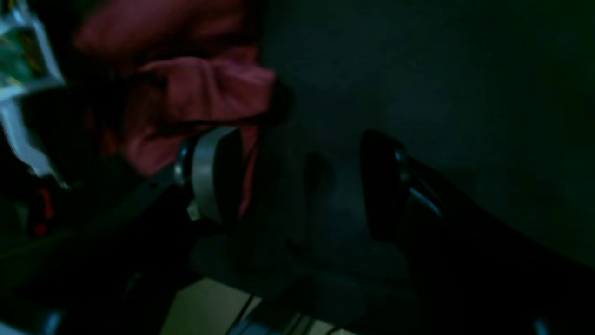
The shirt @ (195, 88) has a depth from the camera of 20.2 cm.
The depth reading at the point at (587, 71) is 12.1 cm.
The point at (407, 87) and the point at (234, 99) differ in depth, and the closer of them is the point at (407, 87).
